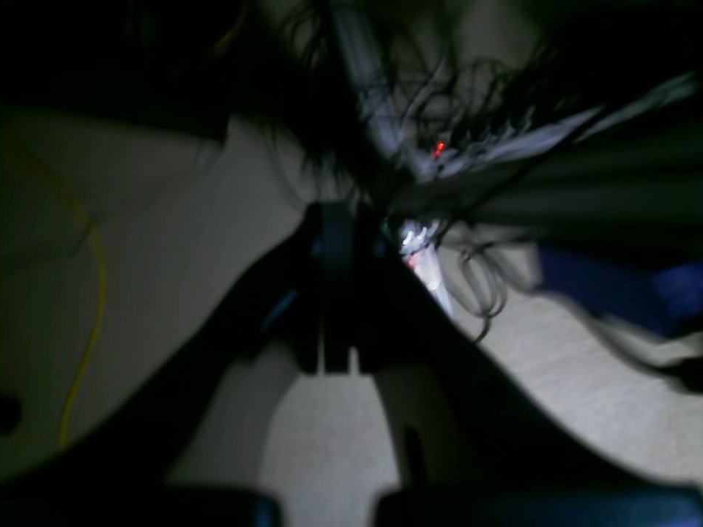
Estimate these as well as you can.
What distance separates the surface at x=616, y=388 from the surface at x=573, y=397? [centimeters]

About 10.8cm

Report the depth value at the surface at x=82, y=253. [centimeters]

About 66.0cm

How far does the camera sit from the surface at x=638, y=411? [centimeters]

About 96.7cm

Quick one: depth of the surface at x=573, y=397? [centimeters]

About 94.3cm

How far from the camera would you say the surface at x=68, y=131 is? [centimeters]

About 62.1cm

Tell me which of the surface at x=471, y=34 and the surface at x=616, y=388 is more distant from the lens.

The surface at x=616, y=388

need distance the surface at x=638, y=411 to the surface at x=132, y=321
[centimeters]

About 114.3cm

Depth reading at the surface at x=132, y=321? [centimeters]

About 70.1cm

